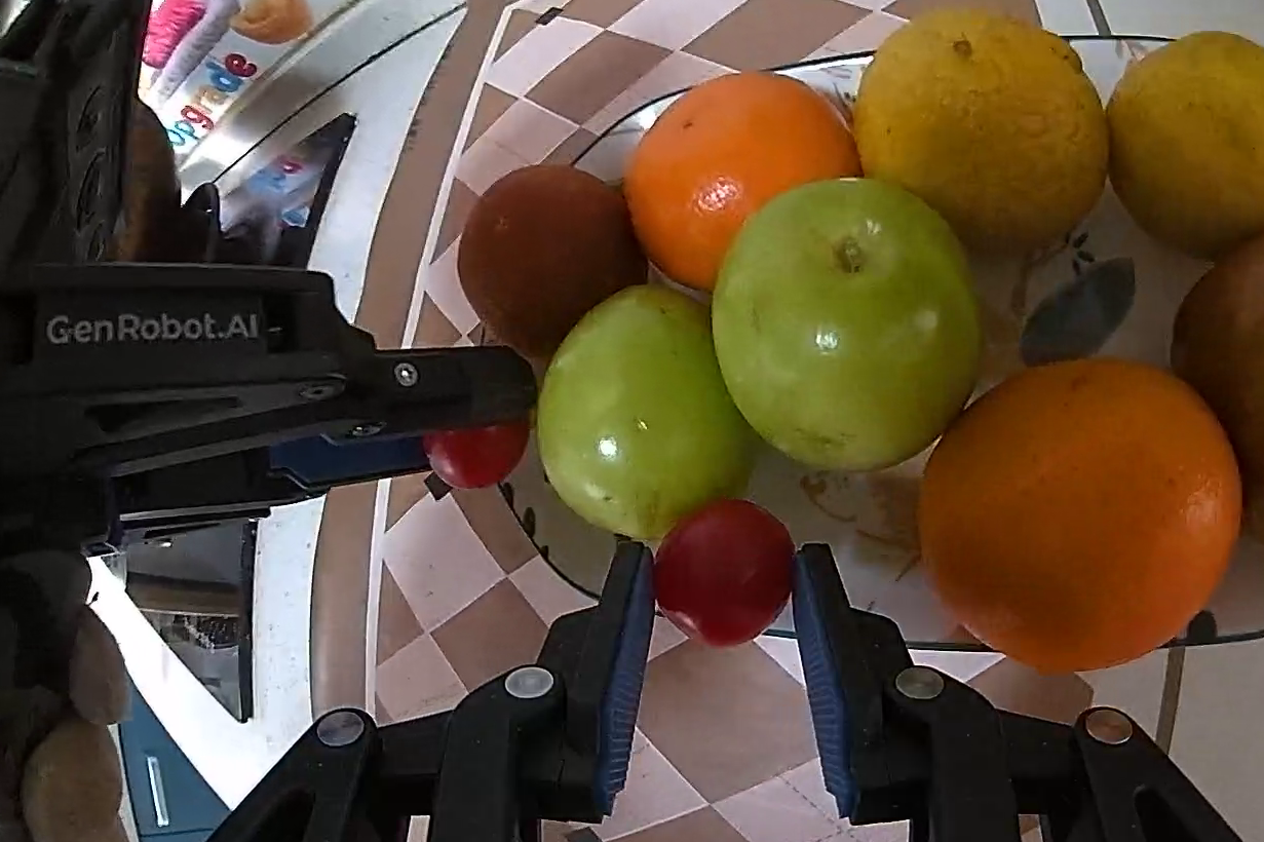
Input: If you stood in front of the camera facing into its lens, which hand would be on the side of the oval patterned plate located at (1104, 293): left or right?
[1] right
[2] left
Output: [2]
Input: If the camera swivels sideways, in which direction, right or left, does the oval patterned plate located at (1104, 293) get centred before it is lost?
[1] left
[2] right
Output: [2]
